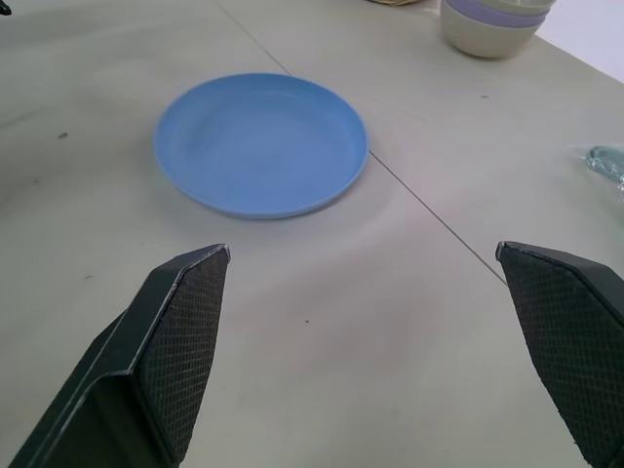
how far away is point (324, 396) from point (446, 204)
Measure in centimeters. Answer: 21.6 cm.
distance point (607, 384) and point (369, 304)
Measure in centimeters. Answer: 22.6 cm.
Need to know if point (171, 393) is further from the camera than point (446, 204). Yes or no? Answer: No.
